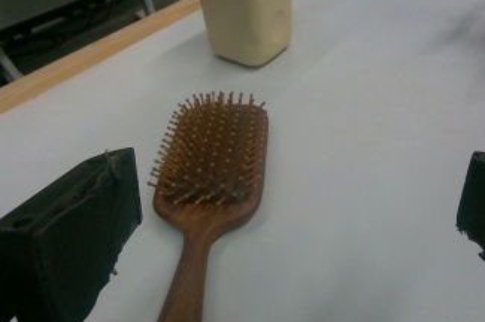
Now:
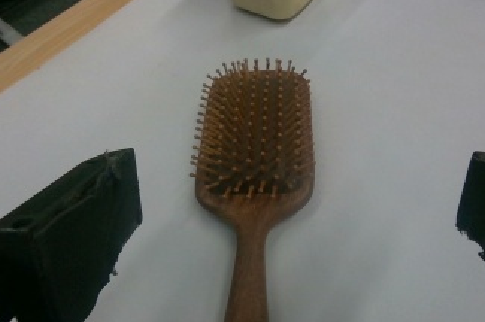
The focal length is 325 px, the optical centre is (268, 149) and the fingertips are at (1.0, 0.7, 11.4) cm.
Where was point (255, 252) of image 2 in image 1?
[198, 254]
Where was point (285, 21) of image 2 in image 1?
[257, 67]
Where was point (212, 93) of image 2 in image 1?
[178, 117]
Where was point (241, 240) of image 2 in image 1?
[186, 243]
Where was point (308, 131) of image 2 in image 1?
[258, 150]
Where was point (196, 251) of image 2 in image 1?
[146, 254]
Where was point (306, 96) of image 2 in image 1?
[261, 122]
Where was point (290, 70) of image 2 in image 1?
[249, 101]
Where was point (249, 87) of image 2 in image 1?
[210, 112]
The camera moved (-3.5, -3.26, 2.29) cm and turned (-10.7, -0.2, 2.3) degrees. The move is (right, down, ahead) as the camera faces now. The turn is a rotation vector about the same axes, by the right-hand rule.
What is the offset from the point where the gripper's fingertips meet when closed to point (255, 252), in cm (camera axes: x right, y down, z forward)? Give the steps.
Same point in image 1: (198, 254)
Lens distortion: small
With the camera's turn undone = (198, 254) rotated by (10.7, 0.2, -2.3) degrees = (205, 193)
Parallax in y = 193 - 252 = -59 px
Pixels from centre = 193 - 149 = 44 px
Depth = (focal length × move down - pixels from centre × move ahead) / parallax = (325 × (-3.26) - 44 × 2.29) / (-59) = (-1059.5 - 100.76) / (-59) = -1160.26 / (-59) = 19.7 cm
Right of the camera = (x - centre x) × depth / focal length = (255 - 268) × 19.7 / 325 = -0.8 cm
Down from the camera = (y - centre y) × depth / focal length = (252 - 149) × 19.7 / 325 = 6.2 cm
From the fingertips = (right, down, depth) - fingertips = (-0.8, 6.2, 19.7) - (1.0, 0.7, 11.4) = (-1.8, 5.5, 8.3) cm
Is that point where the fingertips would close? no
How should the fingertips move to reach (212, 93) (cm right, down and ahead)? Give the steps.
Same point in image 1: (178, 117)
Lens distortion: small
With the camera's turn undone = (178, 117) rotated by (10.7, 0.2, -2.3) degrees = (174, 58)
Parallax in x = 174 - 212 = -38 px
Pixels from centre = 174 - 268 = -94 px
Depth = (focal length × move right - pixels from centre × move ahead) / parallax = (325 × (-3.5) - (-94) × 2.29) / (-38) = (-1137.5 - (-215.26)) / (-38) = -922.24 / (-38) = 24.3 cm
Right of the camera = (x - centre x) × depth / focal length = (212 - 268) × 24.3 / 325 = -4.2 cm
Down from the camera = (y - centre y) × depth / focal length = (93 - 149) × 24.3 / 325 = -4.2 cm
From the fingertips = (right, down, depth) - fingertips = (-4.2, -4.2, 24.3) - (1.0, 0.7, 11.4) = (-5.2, -4.9, 12.9) cm
Is that point where the fingertips would close? no
